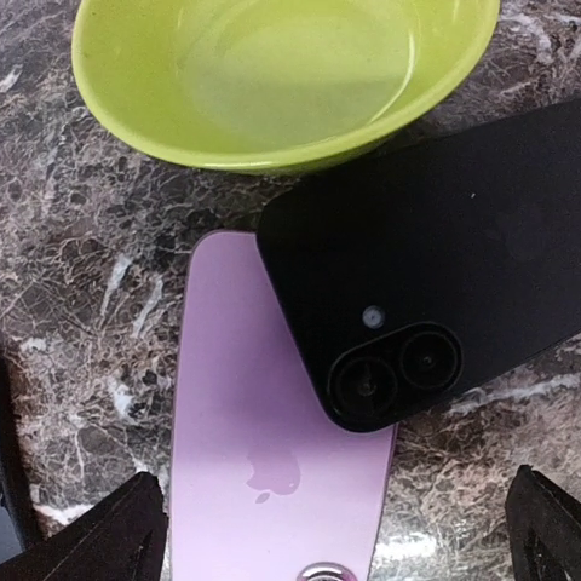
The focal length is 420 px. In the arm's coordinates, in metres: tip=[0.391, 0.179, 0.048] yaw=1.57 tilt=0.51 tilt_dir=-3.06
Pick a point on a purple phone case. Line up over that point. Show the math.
Purple phone case: pixel (279, 490)
Where the gripper would land: (341, 467)
Error right in the picture ≈ -0.020 m
Error up in the picture ≈ -0.009 m
Picture right, in the arm's axes = (cos(yaw), sin(yaw)) = (cos(1.57), sin(1.57)) = (0.001, 1.000)
Picture up, in the arm's axes = (-sin(yaw), cos(yaw)) = (-1.000, 0.001)
Move = error right · picture right + error up · picture up = -0.020 · (0.001, 1.000) + (-0.009) · (-1.000, 0.001) = (0.009, -0.020) m
New position = tip + move = (0.391, 0.179) + (0.009, -0.020) = (0.400, 0.159) m
Length of the move = √(0.009² + (-0.020)²) = 0.022 m
Lined up before moving (within 0.02 m)? 0.022 ≥ 0.02, so no
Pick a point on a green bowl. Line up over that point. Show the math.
Green bowl: pixel (233, 85)
Where the gripper would land: (341, 467)
Error right in the picture ≈ -0.035 m
Error up in the picture ≈ 0.122 m
Picture right, in the arm's axes = (cos(yaw), sin(yaw)) = (cos(1.57), sin(1.57)) = (0.001, 1.000)
Picture up, in the arm's axes = (-sin(yaw), cos(yaw)) = (-1.000, 0.001)
Move = error right · picture right + error up · picture up = -0.035 · (0.001, 1.000) + 0.122 · (-1.000, 0.001) = (-0.122, -0.035) m
New position = tip + move = (0.391, 0.179) + (-0.122, -0.035) = (0.269, 0.144) m
Length of the move = √((-0.122)² + (-0.035)²) = 0.127 m
Lined up before moving (within 0.02 m)? 0.127 ≥ 0.02, so no
